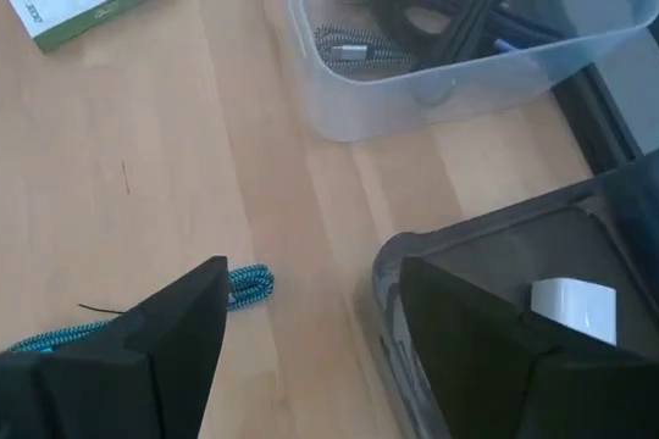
What's the distance to the teal strap at (239, 287) from the camera position? The camera is 23.6 cm from the teal strap at (239, 287).
From the fingertips, how far forward (along the gripper axis) is the dark bin at (519, 268)? 13.2 cm or so.
